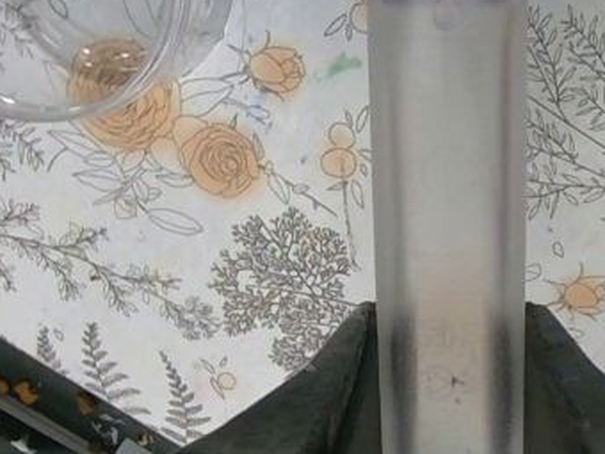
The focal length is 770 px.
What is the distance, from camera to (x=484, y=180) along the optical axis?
11.3 centimetres

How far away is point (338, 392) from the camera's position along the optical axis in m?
0.098

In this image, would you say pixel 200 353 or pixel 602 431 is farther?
pixel 200 353

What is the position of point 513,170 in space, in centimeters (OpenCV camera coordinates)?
(3.2, -0.9, 11.4)

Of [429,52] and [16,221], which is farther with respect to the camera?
[16,221]

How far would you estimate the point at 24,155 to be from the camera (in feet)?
1.006

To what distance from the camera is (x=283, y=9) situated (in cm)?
26.9

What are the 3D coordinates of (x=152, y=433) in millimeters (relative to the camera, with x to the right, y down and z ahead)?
(-60, 86, 337)

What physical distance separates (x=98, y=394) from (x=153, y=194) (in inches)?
3.55

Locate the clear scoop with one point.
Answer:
[447, 146]

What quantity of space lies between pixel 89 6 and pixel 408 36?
198 millimetres

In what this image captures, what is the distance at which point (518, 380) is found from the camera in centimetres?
12.1

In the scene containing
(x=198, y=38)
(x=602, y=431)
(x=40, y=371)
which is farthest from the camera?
(x=40, y=371)

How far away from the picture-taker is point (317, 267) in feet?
0.975

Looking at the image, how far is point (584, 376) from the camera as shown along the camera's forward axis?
9.8 centimetres

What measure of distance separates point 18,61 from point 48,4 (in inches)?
0.93

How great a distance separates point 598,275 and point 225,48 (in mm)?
158

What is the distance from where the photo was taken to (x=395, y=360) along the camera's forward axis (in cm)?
12.3
